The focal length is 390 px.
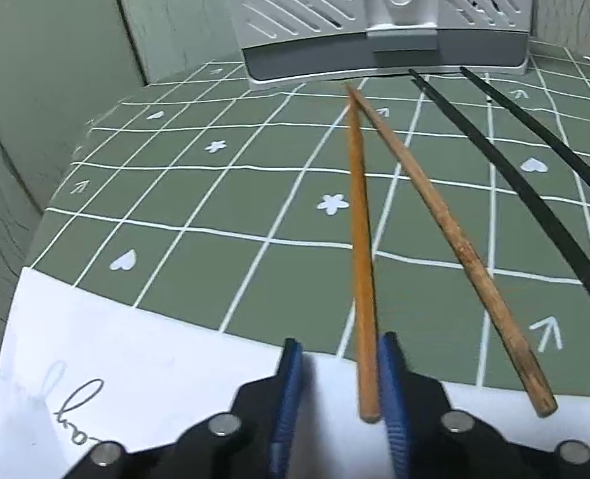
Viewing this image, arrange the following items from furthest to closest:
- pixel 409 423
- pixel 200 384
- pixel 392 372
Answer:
pixel 200 384, pixel 392 372, pixel 409 423

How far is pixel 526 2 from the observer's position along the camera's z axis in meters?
0.22

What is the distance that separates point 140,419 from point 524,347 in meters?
0.14

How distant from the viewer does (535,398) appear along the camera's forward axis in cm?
9.7

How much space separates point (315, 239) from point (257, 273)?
0.03 meters

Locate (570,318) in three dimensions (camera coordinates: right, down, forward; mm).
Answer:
(100, 28, 114)

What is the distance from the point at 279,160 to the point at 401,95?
110 millimetres

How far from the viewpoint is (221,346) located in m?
0.14

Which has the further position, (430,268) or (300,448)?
(430,268)

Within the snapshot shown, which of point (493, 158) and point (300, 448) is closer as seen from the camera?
point (300, 448)

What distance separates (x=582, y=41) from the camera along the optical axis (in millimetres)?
529

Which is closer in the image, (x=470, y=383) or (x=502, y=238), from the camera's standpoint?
(x=470, y=383)

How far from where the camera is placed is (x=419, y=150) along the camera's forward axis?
20.5 centimetres

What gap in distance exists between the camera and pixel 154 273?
17.7cm

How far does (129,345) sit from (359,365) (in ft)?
0.31

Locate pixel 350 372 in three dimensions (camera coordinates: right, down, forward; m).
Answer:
(0.018, 0.044, 0.122)

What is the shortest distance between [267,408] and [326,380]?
0.04 meters

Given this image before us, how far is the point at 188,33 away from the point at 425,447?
94.3cm

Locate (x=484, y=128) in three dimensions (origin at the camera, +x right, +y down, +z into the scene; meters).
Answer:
(0.114, -0.070, 0.211)

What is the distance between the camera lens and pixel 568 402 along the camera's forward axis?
0.09m

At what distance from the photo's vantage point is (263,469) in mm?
67

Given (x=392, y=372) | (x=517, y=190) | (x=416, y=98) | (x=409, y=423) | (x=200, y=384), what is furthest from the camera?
(x=416, y=98)

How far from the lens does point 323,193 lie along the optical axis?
0.629 ft
